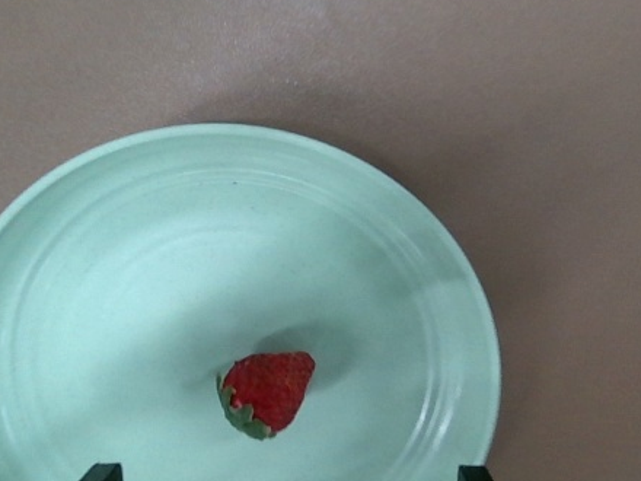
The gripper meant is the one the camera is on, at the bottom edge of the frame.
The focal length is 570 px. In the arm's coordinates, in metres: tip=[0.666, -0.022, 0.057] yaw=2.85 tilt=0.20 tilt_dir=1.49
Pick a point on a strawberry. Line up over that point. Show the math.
Strawberry: at (262, 388)
Where the gripper would land: (294, 405)
Offset right in the picture ≈ -0.011 m
Offset up in the picture ≈ 0.007 m
Picture right, in the arm's axes = (cos(yaw), sin(yaw)) = (cos(2.85), sin(2.85)) = (-0.958, 0.287)
Picture up, in the arm's axes = (-sin(yaw), cos(yaw)) = (-0.287, -0.958)
Move = offset right * picture right + offset up * picture up = -0.011 * (-0.958, 0.287) + 0.007 * (-0.287, -0.958) = (0.009, -0.010) m
New position = tip + move = (0.666, -0.022) + (0.009, -0.010) = (0.675, -0.032) m
Distance to move = sqrt(0.009^2 + (-0.010)^2) = 0.013 m
Lined up before moving (within 0.02 m)? 0.013 < 0.02, so yes
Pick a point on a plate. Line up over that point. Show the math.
Plate: at (179, 251)
Where the gripper would land: (294, 405)
Offset right in the picture ≈ -0.040 m
Offset up in the picture ≈ 0.053 m
Picture right, in the arm's axes = (cos(yaw), sin(yaw)) = (cos(2.85), sin(2.85)) = (-0.958, 0.287)
Picture up, in the arm's axes = (-sin(yaw), cos(yaw)) = (-0.287, -0.958)
Move = offset right * picture right + offset up * picture up = -0.040 * (-0.958, 0.287) + 0.053 * (-0.287, -0.958) = (0.023, -0.062) m
New position = tip + move = (0.666, -0.022) + (0.023, -0.062) = (0.689, -0.084) m
Distance to move = sqrt(0.023^2 + (-0.062)^2) = 0.066 m
Lined up before moving (within 0.02 m)? 0.066 >= 0.02, so no
